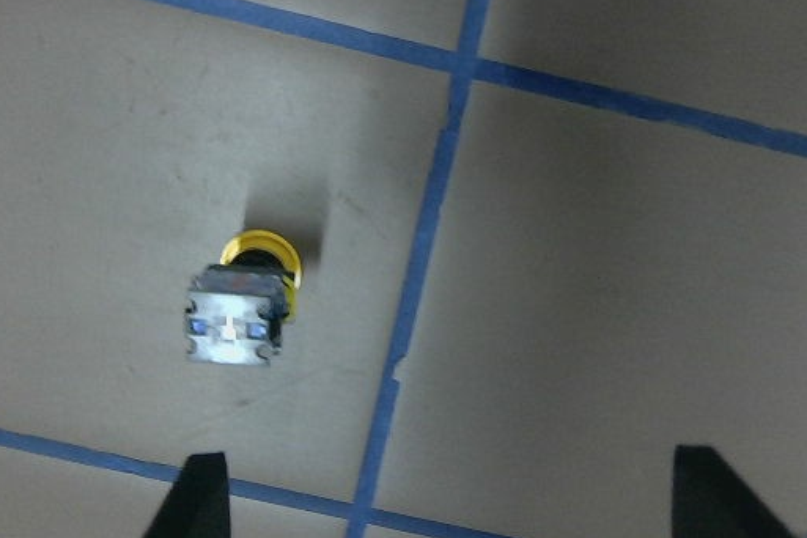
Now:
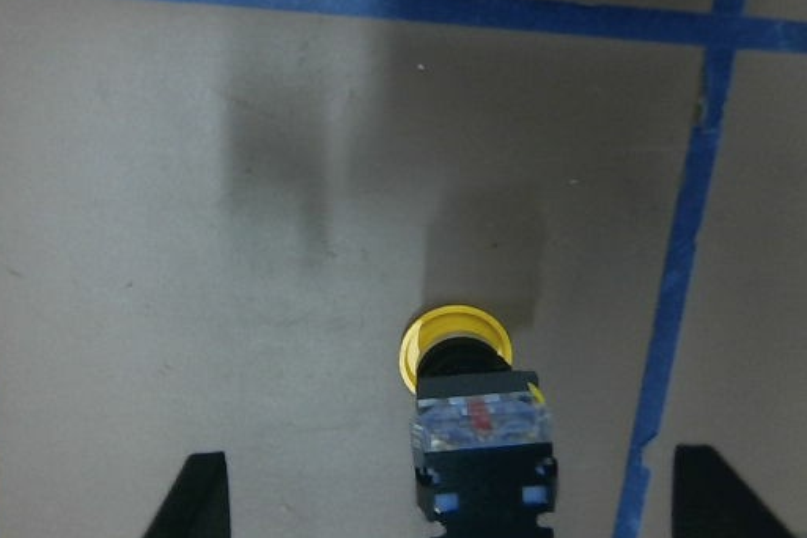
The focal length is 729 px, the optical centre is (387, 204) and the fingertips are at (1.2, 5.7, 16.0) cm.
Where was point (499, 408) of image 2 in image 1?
[253, 279]
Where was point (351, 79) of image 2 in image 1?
[207, 58]
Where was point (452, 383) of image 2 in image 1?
[233, 267]
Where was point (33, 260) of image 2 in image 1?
out of view
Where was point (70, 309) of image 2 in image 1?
out of view
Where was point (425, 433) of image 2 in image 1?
[200, 287]
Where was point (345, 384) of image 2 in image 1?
[180, 279]
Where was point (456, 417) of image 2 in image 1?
[222, 279]
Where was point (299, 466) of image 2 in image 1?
[141, 337]
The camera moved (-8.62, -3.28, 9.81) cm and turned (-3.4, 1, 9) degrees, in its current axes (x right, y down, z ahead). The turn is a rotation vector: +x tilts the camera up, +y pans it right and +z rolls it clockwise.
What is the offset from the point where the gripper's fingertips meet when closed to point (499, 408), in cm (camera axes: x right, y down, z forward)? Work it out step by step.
Same point in image 1: (253, 279)
Lens distortion: small
Without the rotation = (253, 279) rotated by (3.4, -1, -9) degrees = (251, 257)
Shift in x = 251 - 499 = -248 px
Pixels from centre = 251 - 387 = -136 px
Depth = (focal length · move right - pixels from centre · move ahead) / shift = (729 · (-8.62) - (-136) · 9.81) / (-248) = (-6283.98 - (-1334.16)) / (-248) = -4949.82 / (-248) = 20.0 cm
Right of the camera = (x - centre x) · depth / focal length = (499 - 387) · 20.0 / 729 = 3.1 cm
Down from the camera = (y - centre y) · depth / focal length = (408 - 204) · 20.0 / 729 = 5.6 cm
From the fingertips = (right, down, depth) - fingertips = (3.1, 5.6, 20.0) - (1.2, 5.7, 16.0) = (1.9, -0.1, 4.0) cm
Between the fingers? no
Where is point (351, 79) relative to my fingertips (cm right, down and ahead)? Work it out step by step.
Same point in image 1: (207, 58)
Lens distortion: small
Without the rotation = (207, 58) rotated by (3.4, -1, -9) degrees = (167, 43)
Shift in x = 167 - 351 = -184 px
Pixels from centre = 167 - 387 = -220 px
Depth = (focal length · move right - pixels from centre · move ahead) / shift = (729 · (-8.62) - (-220) · 9.81) / (-184) = (-6283.98 - (-2158.2)) / (-184) = -4125.78 / (-184) = 22.4 cm
Right of the camera = (x - centre x) · depth / focal length = (351 - 387) · 22.4 / 729 = -1.1 cm
Down from the camera = (y - centre y) · depth / focal length = (79 - 204) · 22.4 / 729 = -3.8 cm
From the fingertips = (right, down, depth) - fingertips = (-1.1, -3.8, 22.4) - (1.2, 5.7, 16.0) = (-2.3, -9.5, 6.4) cm
Between the fingers? no
